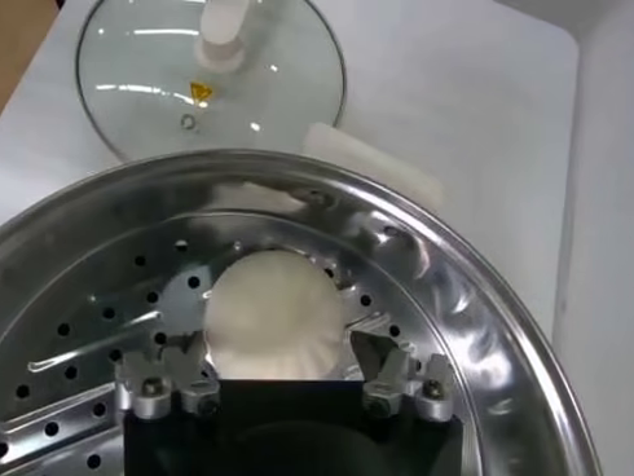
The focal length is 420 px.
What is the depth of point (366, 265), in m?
0.255
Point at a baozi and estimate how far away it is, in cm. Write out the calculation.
Location: (269, 313)
Edges: (205, 314), (347, 314)
Span in the image = 347 - 205 = 142 px
Real span ≈ 7.3 cm
Distance = focal length · real span / span in the image = 420 · 7.3 / 142 = 21.6 cm
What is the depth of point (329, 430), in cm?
13.3
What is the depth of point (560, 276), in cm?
44.2
